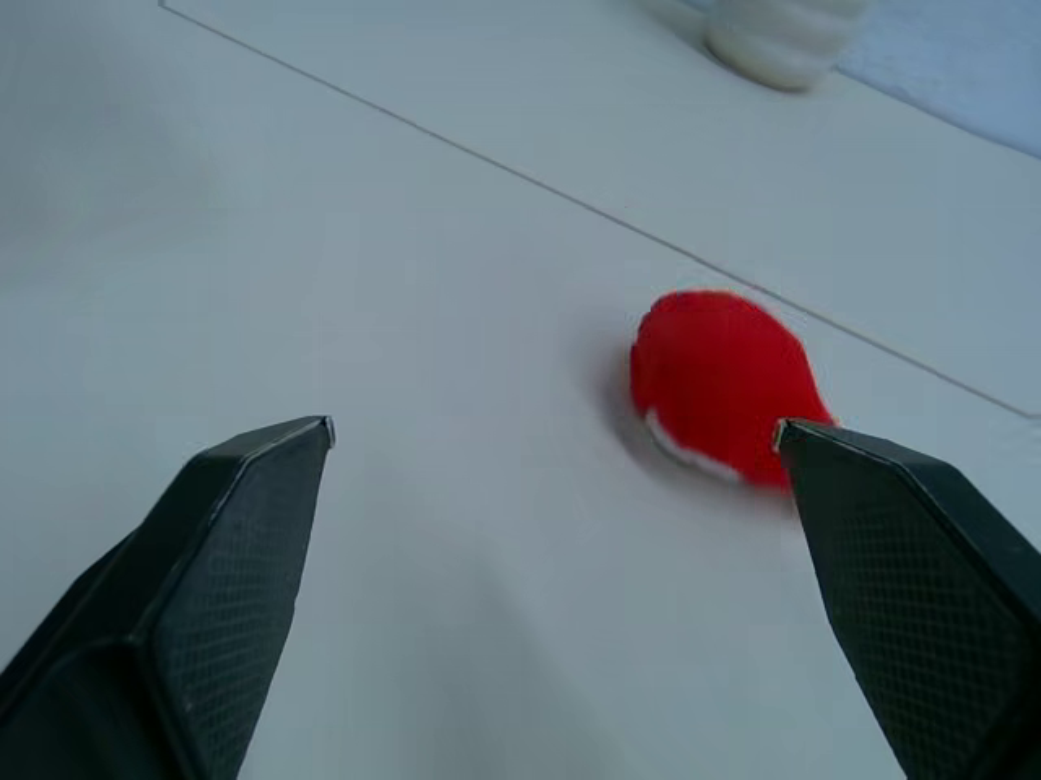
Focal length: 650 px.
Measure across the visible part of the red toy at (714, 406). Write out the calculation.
True size: about 5.5 cm
Edge pixels: (678, 461), (774, 317)
Apparent size = sqrt((774 - 678)^2 + (461 - 317)^2) = 173 px
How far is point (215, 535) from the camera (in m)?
0.063
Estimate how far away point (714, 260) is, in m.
0.297
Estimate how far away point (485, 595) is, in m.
0.151
